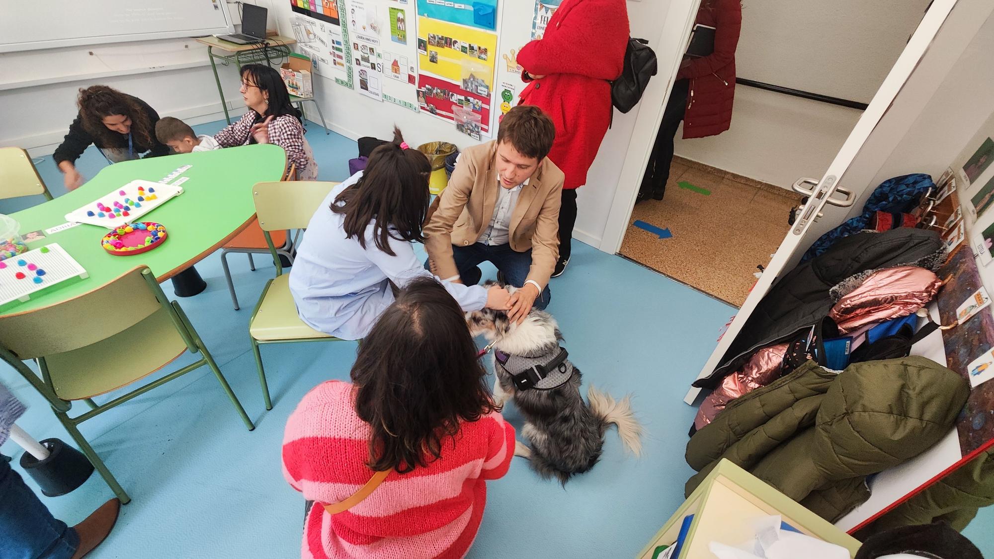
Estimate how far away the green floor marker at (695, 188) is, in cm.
387.8
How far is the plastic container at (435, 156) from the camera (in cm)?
335.9
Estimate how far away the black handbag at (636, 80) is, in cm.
210.0
